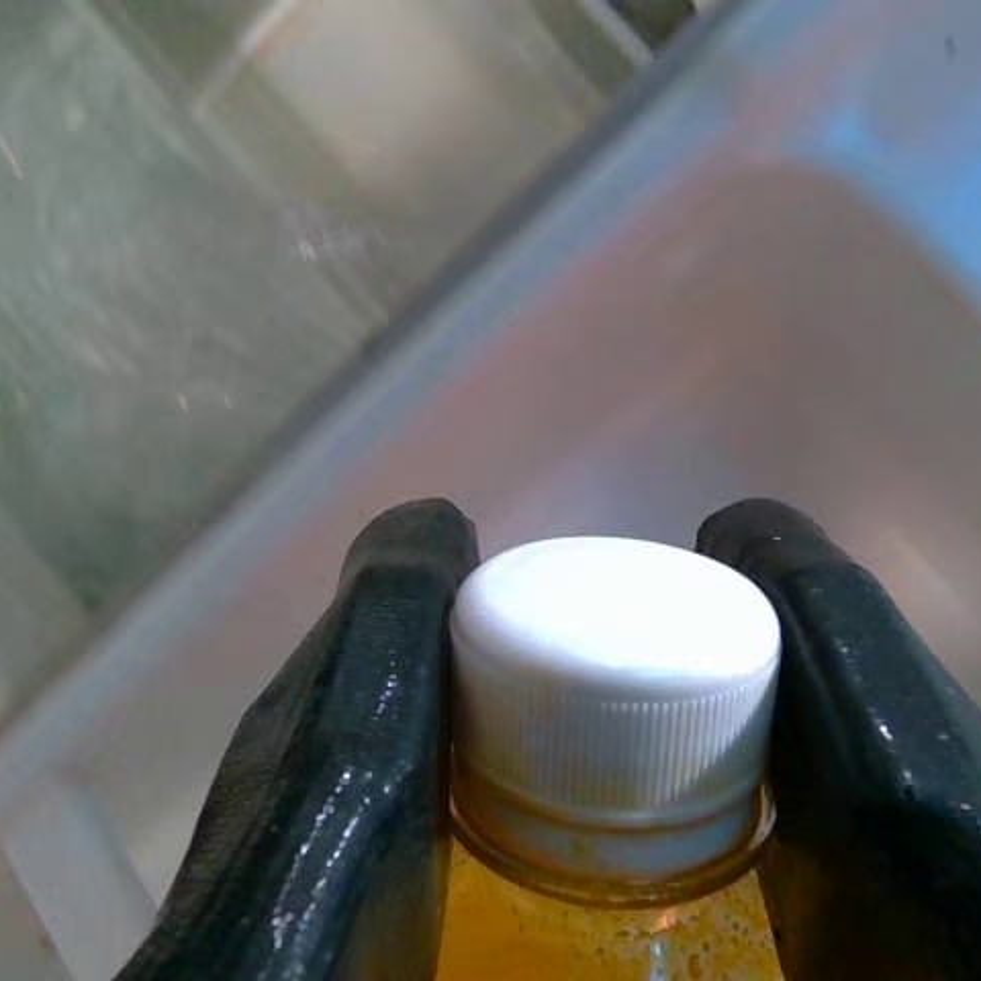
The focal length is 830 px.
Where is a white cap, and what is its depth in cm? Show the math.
Pixel: (616, 665)
Endpoints: (616, 538), (616, 879)
Apparent size = 879 - 538 = 341 px
Physical size ≈ 2.8 cm
Distance from the camera = focal length · physical size / apparent size = 830 · 2.8 / 341 = 6.8 cm
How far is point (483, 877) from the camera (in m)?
0.070
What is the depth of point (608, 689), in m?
0.063
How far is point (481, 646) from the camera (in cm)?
6.6
